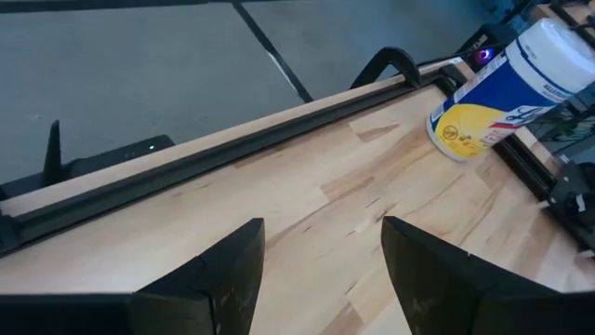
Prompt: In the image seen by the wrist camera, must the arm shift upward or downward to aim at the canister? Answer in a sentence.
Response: The gripper should go up.

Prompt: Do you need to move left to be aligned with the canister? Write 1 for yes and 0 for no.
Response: 0

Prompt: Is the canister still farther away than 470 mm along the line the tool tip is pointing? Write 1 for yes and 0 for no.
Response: 0

